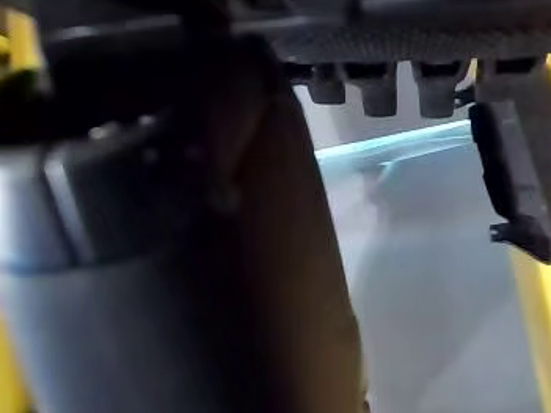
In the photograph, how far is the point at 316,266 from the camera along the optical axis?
62mm

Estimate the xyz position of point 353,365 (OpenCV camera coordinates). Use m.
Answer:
(0.012, 0.023, 0.071)

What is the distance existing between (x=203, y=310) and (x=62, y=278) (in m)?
0.012

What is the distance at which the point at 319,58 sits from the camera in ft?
0.247

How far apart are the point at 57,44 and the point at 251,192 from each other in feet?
0.091

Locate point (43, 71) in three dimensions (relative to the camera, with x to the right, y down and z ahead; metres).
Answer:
(-0.025, -0.015, 0.056)

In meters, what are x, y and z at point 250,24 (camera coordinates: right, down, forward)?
(-0.003, -0.024, 0.062)

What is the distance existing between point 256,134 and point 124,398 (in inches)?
1.16

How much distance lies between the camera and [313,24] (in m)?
0.061

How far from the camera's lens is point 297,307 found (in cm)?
5.8

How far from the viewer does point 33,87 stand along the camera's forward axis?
0.177 feet

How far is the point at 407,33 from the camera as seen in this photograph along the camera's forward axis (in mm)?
65

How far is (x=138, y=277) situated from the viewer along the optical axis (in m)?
0.045

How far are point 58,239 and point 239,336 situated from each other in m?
0.020

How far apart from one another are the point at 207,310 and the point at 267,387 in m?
0.013

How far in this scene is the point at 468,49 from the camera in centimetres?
7.1

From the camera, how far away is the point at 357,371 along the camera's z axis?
0.071 m

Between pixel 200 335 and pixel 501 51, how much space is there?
0.204 ft
